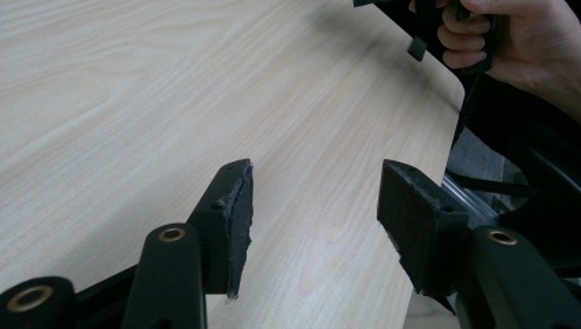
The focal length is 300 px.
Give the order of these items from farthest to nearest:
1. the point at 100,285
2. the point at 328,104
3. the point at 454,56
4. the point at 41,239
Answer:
the point at 454,56 → the point at 328,104 → the point at 41,239 → the point at 100,285

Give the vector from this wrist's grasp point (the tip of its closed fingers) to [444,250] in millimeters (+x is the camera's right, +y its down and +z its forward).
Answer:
(27, 14, -41)

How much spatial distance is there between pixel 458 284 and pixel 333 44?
27.3 cm

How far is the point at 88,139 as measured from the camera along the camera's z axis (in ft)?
0.522

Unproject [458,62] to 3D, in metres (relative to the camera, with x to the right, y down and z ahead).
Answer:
(0.160, -0.096, 0.279)

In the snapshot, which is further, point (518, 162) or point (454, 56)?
point (518, 162)

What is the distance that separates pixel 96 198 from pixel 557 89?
36.4 cm

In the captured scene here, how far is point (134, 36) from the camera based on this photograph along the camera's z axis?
0.664ft

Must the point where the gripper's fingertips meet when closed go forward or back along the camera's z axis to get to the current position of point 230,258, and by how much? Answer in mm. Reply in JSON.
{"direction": "back", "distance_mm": 39}

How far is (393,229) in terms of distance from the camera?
90mm

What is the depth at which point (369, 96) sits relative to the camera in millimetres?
284

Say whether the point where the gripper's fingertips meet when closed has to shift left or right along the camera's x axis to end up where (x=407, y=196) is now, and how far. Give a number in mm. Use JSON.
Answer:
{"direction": "right", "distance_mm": 23}

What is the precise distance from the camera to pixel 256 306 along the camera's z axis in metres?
0.156

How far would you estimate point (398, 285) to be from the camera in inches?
7.83

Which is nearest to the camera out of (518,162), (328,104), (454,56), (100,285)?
(100,285)

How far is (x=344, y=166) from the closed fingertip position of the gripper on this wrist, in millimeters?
120

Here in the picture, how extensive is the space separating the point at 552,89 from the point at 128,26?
1.162ft

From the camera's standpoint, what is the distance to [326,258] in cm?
18.6

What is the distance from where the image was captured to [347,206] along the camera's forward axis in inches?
8.34

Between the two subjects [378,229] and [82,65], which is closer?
[82,65]

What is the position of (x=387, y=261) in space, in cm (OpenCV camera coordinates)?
(6.8, 6.7, 20.4)

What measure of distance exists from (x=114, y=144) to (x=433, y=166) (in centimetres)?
25.8

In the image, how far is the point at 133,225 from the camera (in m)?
0.149

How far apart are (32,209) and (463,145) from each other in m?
1.675

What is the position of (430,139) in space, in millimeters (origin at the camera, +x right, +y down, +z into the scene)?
(141, -24, 294)

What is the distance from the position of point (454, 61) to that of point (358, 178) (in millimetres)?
161

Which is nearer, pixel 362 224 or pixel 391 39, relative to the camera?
pixel 362 224
